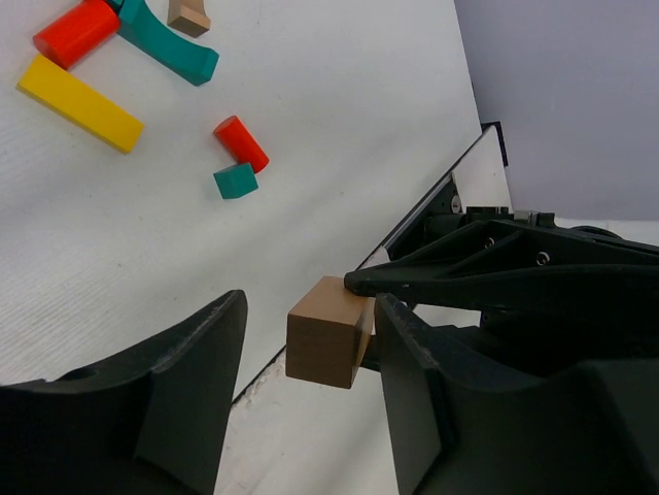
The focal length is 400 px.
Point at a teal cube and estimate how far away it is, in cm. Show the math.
Location: (235, 180)
Opposite edges: (218, 188), (253, 174)
Apparent span = √((253 - 218)² + (188 - 174)²) = 38 px
True span ≈ 3.4 cm
Distance = focal length · true span / apparent span = 400 · 3.4 / 38 = 35.8 cm
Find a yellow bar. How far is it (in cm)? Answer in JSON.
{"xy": [81, 103], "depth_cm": 26.9}
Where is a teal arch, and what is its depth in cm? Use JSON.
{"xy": [166, 46], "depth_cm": 30.6}
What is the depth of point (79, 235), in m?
0.286
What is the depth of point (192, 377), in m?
0.094
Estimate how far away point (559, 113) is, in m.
0.668
